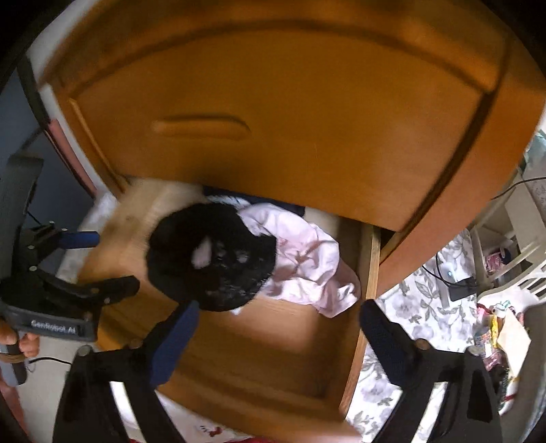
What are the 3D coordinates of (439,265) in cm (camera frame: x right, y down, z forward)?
(41.6, 6.6, 41.6)

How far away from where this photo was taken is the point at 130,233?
0.283 meters

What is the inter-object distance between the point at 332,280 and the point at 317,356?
3.59 inches

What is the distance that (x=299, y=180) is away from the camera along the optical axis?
162 mm

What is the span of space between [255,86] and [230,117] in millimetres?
33

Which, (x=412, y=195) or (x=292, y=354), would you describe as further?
(x=292, y=354)

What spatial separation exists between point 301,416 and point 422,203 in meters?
0.197

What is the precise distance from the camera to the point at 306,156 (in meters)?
0.140

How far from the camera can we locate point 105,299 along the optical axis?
0.103 m

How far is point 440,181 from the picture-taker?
11.0cm

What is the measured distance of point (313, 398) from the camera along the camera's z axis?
6.89 inches

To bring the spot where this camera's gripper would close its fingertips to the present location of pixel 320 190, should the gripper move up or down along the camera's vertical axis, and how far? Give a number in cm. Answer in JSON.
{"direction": "up", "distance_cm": 7.7}

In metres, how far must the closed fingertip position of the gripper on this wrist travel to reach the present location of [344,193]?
0.095

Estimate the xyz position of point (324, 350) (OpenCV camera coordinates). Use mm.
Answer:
(55, 129, 214)

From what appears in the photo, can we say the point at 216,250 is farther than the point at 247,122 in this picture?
Yes

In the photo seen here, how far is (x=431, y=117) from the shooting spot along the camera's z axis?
0.078 m

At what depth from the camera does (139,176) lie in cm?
22.3

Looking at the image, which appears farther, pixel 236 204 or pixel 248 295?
pixel 236 204

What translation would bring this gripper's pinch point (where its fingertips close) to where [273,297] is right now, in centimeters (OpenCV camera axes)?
(-0.5, 2.9, 10.1)

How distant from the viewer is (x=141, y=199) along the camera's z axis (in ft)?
0.950

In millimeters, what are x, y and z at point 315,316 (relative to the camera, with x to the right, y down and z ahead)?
(46, 92, 236)

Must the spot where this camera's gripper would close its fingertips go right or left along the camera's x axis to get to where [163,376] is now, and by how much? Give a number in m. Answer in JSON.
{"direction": "left", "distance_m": 0.046}

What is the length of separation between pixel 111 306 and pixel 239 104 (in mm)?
310

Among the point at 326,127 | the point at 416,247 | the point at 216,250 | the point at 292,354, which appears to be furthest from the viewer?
the point at 216,250

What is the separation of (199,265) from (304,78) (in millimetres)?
225

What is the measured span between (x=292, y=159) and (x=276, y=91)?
55 mm

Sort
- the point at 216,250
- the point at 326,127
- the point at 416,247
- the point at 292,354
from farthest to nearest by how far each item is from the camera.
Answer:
1. the point at 216,250
2. the point at 292,354
3. the point at 416,247
4. the point at 326,127
